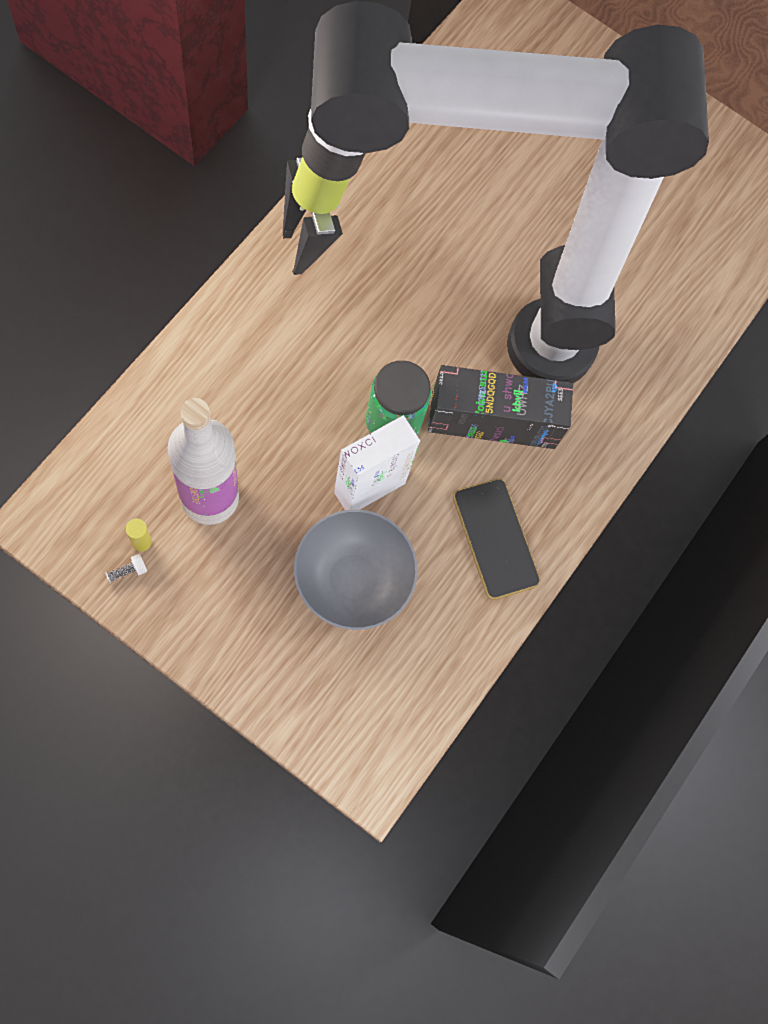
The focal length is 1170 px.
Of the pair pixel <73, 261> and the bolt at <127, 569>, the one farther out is pixel <73, 261>.
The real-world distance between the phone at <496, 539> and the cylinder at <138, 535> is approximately 0.5 meters.
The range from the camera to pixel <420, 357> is 1.6 meters.
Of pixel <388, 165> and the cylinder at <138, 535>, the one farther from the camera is pixel <388, 165>.
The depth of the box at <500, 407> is 1.5 meters.
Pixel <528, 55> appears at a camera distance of 1.1 meters.
